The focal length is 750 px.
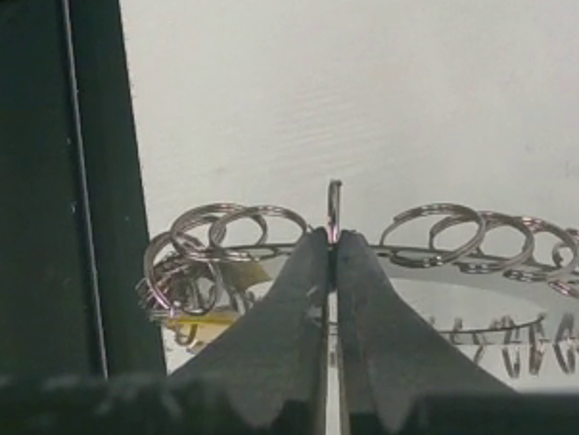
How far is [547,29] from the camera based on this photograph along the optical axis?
1.342ft

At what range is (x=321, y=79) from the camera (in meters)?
0.42

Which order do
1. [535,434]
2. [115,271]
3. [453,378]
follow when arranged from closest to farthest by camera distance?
[535,434] → [453,378] → [115,271]

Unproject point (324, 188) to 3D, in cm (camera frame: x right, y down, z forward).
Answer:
(2.0, -1.6, 40.4)

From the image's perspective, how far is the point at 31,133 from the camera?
1.412 ft

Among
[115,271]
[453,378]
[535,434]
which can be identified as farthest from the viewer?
[115,271]

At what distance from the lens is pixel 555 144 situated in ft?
1.29

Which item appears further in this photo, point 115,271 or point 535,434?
point 115,271

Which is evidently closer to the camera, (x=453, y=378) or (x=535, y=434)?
(x=535, y=434)

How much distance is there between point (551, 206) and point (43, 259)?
0.889ft

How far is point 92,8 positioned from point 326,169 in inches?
7.05

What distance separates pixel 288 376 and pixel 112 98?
14.98 inches

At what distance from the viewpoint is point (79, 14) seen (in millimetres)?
456

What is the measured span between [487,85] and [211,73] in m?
0.16

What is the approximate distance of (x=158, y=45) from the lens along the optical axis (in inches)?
17.33

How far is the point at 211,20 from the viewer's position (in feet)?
1.44

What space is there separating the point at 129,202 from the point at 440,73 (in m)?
0.19

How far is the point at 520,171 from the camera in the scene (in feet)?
1.28

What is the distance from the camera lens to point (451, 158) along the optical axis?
39.8 cm

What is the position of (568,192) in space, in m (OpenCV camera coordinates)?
(0.147, -0.013, 0.385)

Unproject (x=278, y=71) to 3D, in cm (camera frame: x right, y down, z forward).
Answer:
(-0.6, -8.4, 42.5)
